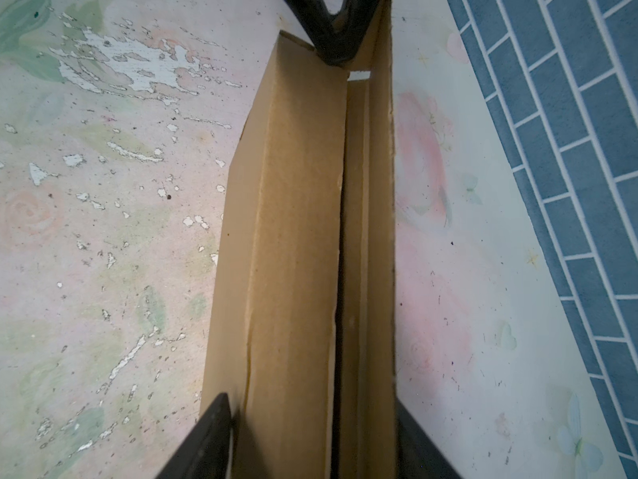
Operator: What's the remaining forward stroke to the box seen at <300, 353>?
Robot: The box seen at <300, 353> is 5 millimeters ahead.
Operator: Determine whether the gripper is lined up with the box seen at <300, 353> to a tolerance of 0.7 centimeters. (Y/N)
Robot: N
